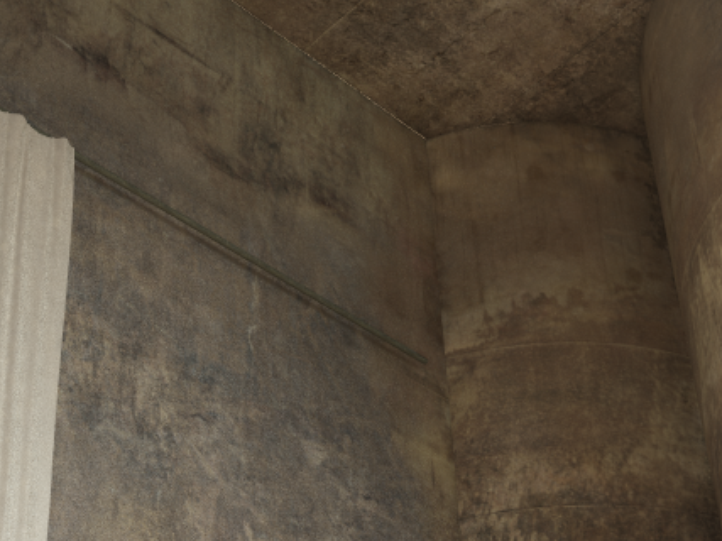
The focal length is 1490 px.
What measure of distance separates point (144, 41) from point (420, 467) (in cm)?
393

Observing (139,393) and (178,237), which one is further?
(178,237)

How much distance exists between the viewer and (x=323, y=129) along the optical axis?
43.6ft

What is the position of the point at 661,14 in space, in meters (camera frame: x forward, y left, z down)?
(13.24, -2.49, -2.07)

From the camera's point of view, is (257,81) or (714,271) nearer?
(714,271)

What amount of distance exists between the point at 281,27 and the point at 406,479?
426 cm

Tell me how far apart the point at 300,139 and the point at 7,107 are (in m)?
3.17

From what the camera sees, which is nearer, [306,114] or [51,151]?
[51,151]

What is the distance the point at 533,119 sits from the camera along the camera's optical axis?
14.4 metres

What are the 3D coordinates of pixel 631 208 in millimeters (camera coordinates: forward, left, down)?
(13961, -2428, -519)

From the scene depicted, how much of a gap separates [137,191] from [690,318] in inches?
175

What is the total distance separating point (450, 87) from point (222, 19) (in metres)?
2.30

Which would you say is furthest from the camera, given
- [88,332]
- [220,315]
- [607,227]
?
[607,227]

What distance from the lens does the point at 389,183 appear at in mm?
13657

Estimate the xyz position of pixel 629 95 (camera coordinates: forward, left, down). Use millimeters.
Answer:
(14292, -2428, -1535)

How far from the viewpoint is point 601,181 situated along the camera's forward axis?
1407cm

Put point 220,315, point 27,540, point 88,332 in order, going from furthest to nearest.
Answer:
point 220,315 > point 88,332 > point 27,540

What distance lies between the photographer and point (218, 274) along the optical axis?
11.2 m

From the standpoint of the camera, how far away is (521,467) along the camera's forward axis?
12.0 meters

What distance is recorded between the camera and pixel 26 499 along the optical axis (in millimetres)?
8426

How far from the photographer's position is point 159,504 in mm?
9445

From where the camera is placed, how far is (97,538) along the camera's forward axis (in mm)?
8901

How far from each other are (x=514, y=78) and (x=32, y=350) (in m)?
6.37
